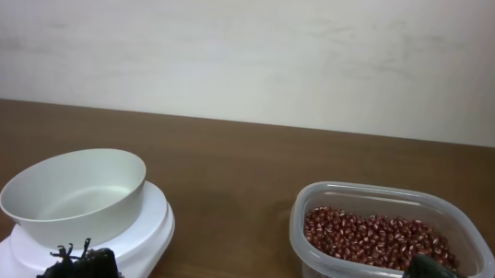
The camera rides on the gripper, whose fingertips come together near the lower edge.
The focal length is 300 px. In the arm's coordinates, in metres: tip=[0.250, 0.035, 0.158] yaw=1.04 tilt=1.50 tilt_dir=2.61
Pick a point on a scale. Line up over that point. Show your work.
Scale: pixel (7, 268)
Spot straight below the gripper: below the image
Gap right in the image ≈ -0.226 m
Gap up in the image ≈ 0.115 m
Image right, in the arm's axes = (cos(yaw), sin(yaw)) = (cos(1.04), sin(1.04)) = (0.506, 0.862)
Image up, in the arm's axes = (-sin(yaw), cos(yaw)) = (-0.862, 0.506)
Move = gap right × image right + gap up × image up = -0.226 × (0.506, 0.862) + 0.115 × (-0.862, 0.506) = (-0.213, -0.137) m
Goal = tip + move = (0.250, 0.035) + (-0.213, -0.137) = (0.037, -0.102) m
Length of the move = √((-0.213)² + (-0.137)²) = 0.253 m
Lined up to begin with (within 0.02 m)? 0.253 ≥ 0.02, so no
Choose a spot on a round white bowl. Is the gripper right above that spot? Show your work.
Round white bowl: pixel (71, 199)
Spot straight below the gripper: below the image
Gap right in the image ≈ -0.207 m
Gap up in the image ≈ 0.190 m
Image right, in the arm's axes = (cos(yaw), sin(yaw)) = (cos(1.04), sin(1.04)) = (0.506, 0.862)
Image up, in the arm's axes = (-sin(yaw), cos(yaw)) = (-0.862, 0.506)
Move = gap right × image right + gap up × image up = -0.207 × (0.506, 0.862) + 0.190 × (-0.862, 0.506) = (-0.269, -0.082) m
Goal = tip + move = (0.250, 0.035) + (-0.269, -0.082) = (-0.019, -0.047) m
Length of the move = √((-0.269)² + (-0.082)²) = 0.281 m
Lined up (within 0.02 m)? 0.281 ≥ 0.02, so no
